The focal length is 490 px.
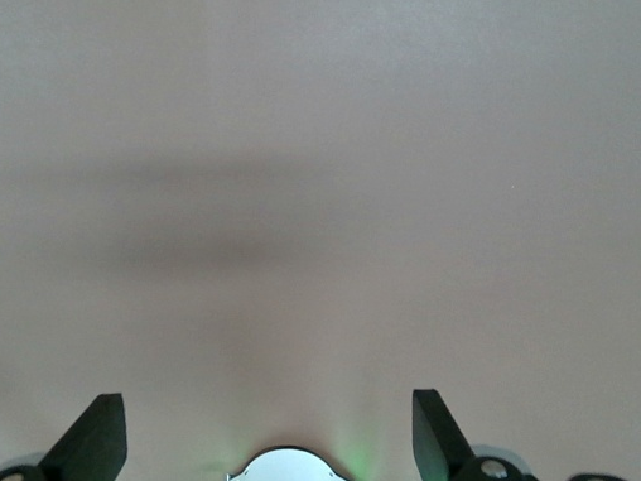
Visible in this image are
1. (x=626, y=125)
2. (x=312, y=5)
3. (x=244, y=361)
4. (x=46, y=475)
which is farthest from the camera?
(x=244, y=361)

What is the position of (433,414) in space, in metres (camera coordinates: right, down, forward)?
(0.030, 0.047, 0.134)

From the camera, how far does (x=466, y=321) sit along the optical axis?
0.662 metres

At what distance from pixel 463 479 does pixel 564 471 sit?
76.8 centimetres

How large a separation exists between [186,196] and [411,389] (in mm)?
406

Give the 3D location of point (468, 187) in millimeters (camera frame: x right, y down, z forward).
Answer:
(182, -66, 604)

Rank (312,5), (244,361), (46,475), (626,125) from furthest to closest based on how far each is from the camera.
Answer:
(244,361) > (626,125) > (312,5) > (46,475)

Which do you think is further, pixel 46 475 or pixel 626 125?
pixel 626 125

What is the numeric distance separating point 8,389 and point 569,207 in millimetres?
811

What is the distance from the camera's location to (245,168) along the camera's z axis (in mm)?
596

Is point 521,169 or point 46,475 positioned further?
point 521,169

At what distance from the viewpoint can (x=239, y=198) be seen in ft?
1.995

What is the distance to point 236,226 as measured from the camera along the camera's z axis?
620mm

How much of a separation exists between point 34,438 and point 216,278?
0.394 meters

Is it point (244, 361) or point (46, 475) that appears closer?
point (46, 475)

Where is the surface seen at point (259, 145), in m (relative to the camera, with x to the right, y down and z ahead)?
(-0.075, -0.115, 0.588)

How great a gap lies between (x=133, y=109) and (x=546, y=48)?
0.487 meters

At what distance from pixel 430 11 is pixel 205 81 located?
0.270 meters

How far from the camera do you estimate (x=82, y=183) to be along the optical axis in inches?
23.66

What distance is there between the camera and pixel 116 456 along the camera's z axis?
5.68 inches

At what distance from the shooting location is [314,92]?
22.37 inches

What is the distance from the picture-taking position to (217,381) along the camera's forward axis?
0.692 metres

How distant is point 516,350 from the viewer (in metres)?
0.675
